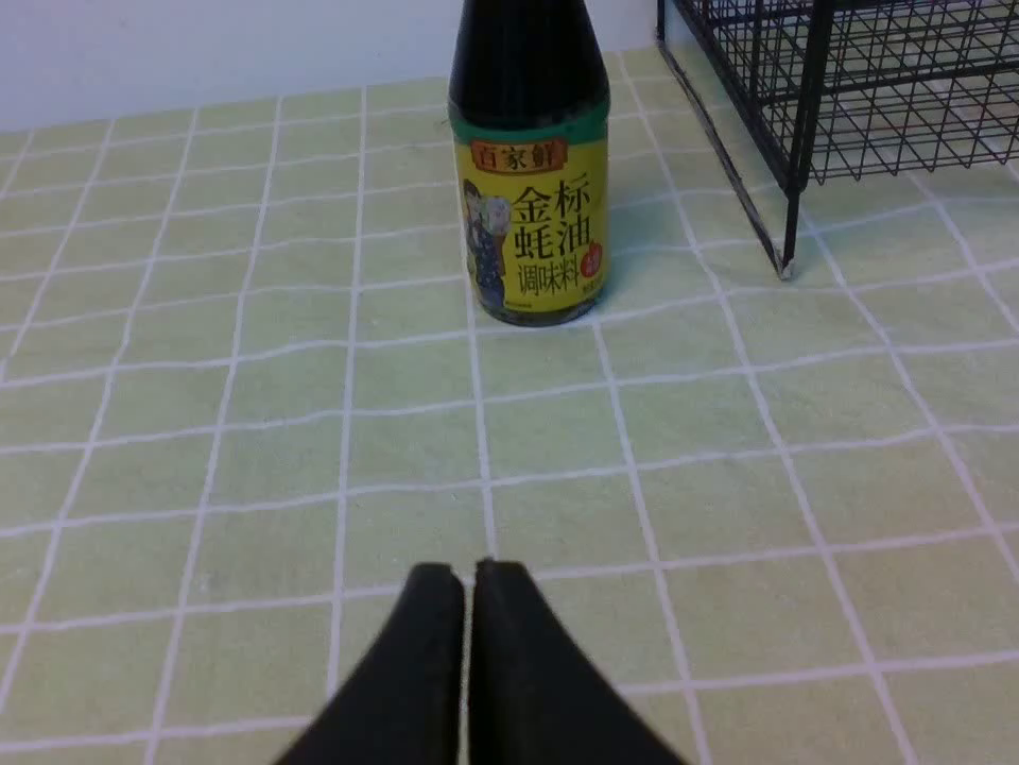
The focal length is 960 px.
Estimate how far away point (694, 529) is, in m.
0.292
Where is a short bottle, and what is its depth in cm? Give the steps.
Position in the image: (532, 181)
Endpoints: (456, 163), (607, 163)
Apparent span = 607 − 456 = 151 px
Physical span ≈ 5.3 cm
Distance from the camera = focal length × physical span / apparent span = 960 × 5.3 / 151 = 33.7 cm
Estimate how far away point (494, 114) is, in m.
0.316
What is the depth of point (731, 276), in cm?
37.9
